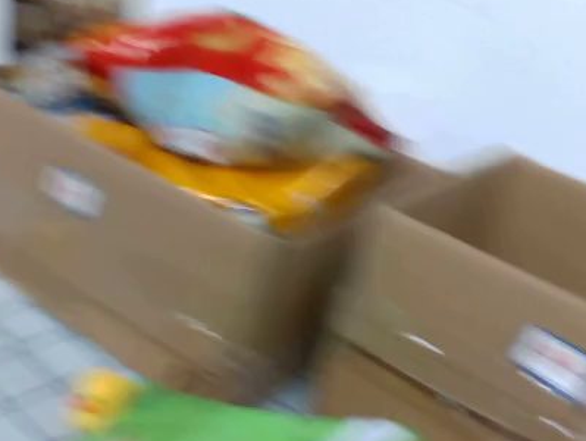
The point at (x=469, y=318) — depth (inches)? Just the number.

17.5

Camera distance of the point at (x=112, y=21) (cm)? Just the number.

72.7

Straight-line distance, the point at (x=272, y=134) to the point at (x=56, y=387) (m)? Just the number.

0.213

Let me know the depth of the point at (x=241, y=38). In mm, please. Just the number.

597

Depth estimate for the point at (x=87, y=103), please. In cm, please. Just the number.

62.6

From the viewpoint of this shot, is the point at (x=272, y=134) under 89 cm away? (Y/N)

Y

